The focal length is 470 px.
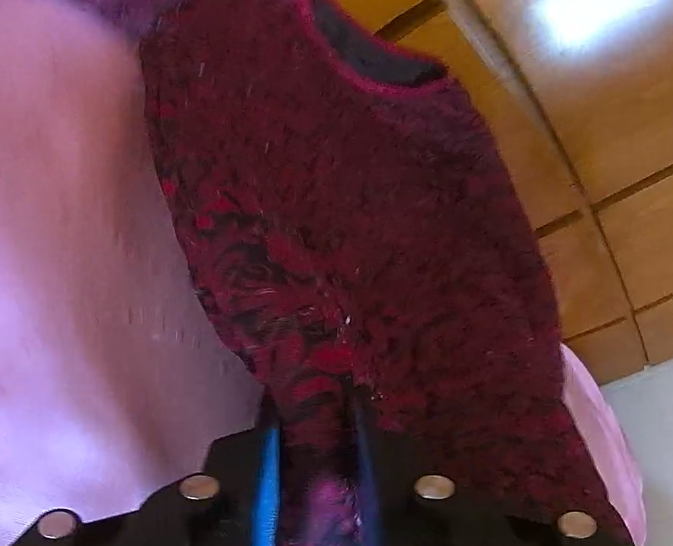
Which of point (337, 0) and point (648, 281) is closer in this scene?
point (337, 0)

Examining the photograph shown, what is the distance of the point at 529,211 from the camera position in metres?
0.620

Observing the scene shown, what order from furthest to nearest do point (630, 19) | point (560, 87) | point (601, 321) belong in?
point (601, 321), point (560, 87), point (630, 19)

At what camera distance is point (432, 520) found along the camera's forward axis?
6.9 centimetres

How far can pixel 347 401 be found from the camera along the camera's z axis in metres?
0.109

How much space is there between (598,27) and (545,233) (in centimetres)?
33.2

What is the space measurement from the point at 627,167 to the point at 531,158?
0.471 feet

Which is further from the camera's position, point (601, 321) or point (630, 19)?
point (601, 321)

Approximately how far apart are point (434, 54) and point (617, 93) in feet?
0.735

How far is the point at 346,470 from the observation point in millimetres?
101

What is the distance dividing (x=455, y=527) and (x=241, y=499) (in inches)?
1.43

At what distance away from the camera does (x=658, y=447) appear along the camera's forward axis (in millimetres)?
963

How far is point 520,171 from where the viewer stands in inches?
22.26

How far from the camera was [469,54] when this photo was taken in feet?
1.458

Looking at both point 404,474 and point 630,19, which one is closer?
point 404,474

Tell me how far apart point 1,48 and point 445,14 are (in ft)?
1.321

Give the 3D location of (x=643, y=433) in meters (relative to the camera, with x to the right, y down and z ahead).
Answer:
(0.819, 0.415, 1.003)

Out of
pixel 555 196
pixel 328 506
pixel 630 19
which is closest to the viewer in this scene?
pixel 328 506

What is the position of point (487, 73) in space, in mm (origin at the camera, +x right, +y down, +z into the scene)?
(165, -216, 459)

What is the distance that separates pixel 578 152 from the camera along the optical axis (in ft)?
1.724

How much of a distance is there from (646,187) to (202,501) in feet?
2.237

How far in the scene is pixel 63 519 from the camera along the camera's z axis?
6.0 cm

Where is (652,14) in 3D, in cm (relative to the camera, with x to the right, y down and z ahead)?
(33.4, -27.2, 35.4)
